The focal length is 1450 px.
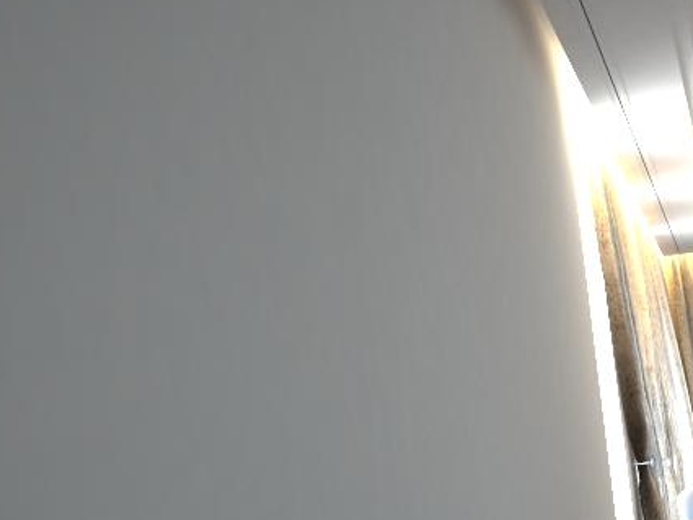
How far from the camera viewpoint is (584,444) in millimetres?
9242

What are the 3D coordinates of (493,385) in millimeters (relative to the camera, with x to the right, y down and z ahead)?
(642, 549, 6287)

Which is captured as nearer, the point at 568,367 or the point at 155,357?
the point at 155,357

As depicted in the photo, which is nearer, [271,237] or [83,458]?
[83,458]

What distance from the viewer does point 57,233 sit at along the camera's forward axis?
245cm

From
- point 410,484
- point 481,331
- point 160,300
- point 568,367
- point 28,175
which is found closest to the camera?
point 28,175

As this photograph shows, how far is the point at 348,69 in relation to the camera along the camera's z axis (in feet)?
15.0

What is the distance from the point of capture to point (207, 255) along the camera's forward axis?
3127 mm

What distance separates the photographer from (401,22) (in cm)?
551

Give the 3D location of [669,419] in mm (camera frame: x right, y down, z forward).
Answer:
(3325, 1643, 14712)

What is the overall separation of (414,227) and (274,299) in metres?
1.74

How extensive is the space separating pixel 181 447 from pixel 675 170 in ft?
36.0

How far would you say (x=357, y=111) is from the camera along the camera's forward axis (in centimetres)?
462

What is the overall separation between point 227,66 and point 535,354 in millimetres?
4520

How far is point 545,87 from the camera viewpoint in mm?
9895

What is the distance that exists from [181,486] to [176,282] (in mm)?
417

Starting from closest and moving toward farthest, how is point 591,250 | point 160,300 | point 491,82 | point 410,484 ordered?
point 160,300, point 410,484, point 491,82, point 591,250

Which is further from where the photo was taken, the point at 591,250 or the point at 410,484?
the point at 591,250

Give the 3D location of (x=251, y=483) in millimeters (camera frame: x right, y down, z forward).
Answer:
(-208, 492, 3168)

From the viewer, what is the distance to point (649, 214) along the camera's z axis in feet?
50.1

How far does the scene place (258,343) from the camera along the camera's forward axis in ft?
11.0

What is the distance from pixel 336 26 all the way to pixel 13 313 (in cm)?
245

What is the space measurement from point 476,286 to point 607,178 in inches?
254
